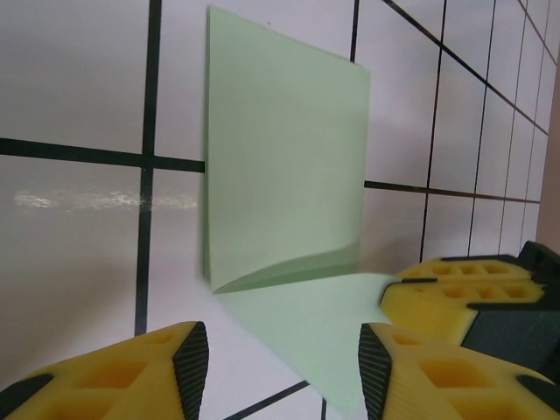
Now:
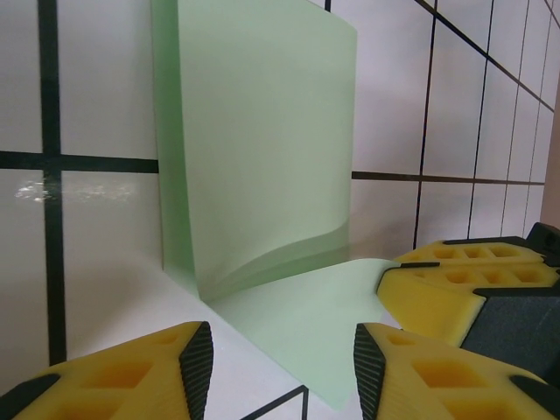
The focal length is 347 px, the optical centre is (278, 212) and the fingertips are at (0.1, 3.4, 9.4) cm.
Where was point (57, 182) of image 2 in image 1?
[150, 179]
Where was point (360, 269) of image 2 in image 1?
[365, 282]
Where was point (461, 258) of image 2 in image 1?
[457, 274]
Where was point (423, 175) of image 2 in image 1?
[429, 188]
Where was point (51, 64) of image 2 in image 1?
[152, 96]
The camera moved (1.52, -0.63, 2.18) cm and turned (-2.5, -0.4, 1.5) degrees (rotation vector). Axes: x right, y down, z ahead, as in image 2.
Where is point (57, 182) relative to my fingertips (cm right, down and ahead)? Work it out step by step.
Same point in image 1: (150, 179)
Lens distortion: small
Corrected for the turn = (150, 179) rotated by (2.5, 0.4, -1.5) degrees = (151, 167)
Shift in x = 151 - 57 = 94 px
Pixels from centre = 151 - 278 = -127 px
Depth = (focal length · move right - pixels from centre · move ahead) / shift = (347 · 1.52 - (-127) · 2.18) / 94 = (527.44 - (-276.86)) / 94 = 804.3 / 94 = 8.6 cm
Right of the camera = (x - centre x) · depth / focal length = (57 - 278) · 8.6 / 347 = -5.5 cm
Down from the camera = (y - centre y) · depth / focal length = (182 - 212) · 8.6 / 347 = -0.7 cm
Offset = (right, down, depth) - fingertips = (-5.5, -0.7, 8.6) - (0.1, 3.4, 9.4) = (-5.6, -4.1, -0.8) cm
Between the fingers? no
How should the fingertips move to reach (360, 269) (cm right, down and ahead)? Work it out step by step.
Same point in image 1: (365, 282)
Lens distortion: small
Corrected for the turn = (365, 282) rotated by (2.5, 0.4, -1.5) degrees = (368, 264)
Shift in x = 368 - 360 = 8 px, too small to triangulate
Estimated depth ≈ 15.3 cm
Right of the camera = (x - centre x) · depth / focal length = (360 - 278) · 15.3 / 347 = 3.6 cm
Down from the camera = (y - centre y) · depth / focal length = (269 - 212) · 15.3 / 347 = 2.5 cm
Offset = (right, down, depth) - fingertips = (3.6, 2.5, 15.3) - (0.1, 3.4, 9.4) = (3.5, -0.9, 5.9) cm
Between the fingers? no
